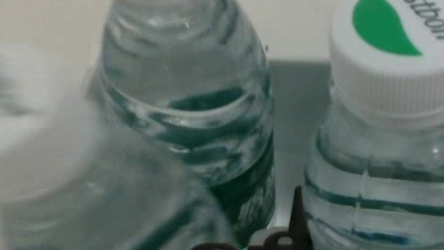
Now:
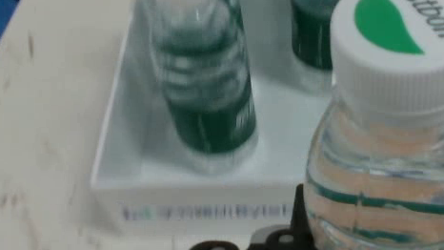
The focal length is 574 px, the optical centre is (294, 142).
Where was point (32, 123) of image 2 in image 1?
out of view
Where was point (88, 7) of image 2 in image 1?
[25, 49]
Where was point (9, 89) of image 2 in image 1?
out of view
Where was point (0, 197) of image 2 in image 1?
out of view
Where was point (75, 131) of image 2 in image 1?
out of view
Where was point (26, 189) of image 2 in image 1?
out of view
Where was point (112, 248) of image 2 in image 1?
out of view
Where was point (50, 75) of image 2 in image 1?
out of view
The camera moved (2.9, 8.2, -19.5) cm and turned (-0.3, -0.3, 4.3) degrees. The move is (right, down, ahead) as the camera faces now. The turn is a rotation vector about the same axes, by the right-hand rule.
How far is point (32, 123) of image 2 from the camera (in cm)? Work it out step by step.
In image 1: out of view, so can't triangulate
Estimated depth ≈ 46.2 cm
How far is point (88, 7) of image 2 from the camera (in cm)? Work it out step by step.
In image 1: (25, 49)
Lens distortion: small
With the camera's turn undone = (25, 49) rotated by (0.3, 0.3, -4.3) degrees = (22, 66)
Shift in x = 22 - 88 = -66 px
Pixels from centre = 22 - 294 = -272 px
Depth = (focal length × move right - pixels from centre × move ahead) / shift = (574 × 2.9 - (-272) × (-19.5)) / (-66) = (1664.6 - 5304) / (-66) = -3639.4 / (-66) = 55.1 cm
